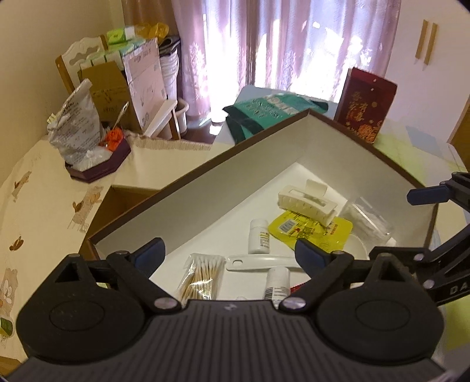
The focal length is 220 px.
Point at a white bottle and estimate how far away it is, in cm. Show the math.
Location: (258, 236)
Edge pixels: (248, 236), (269, 236)
Apparent size = 269 - 248 = 21 px
Actual size ≈ 2.8 cm
Distance from the camera = focal length × actual size / apparent size = 220 × 2.8 / 21 = 29.3 cm
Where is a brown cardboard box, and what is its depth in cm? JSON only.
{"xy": [142, 88], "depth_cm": 91.6}
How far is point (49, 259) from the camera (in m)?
0.519
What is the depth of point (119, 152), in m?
0.785
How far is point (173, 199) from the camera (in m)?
0.220
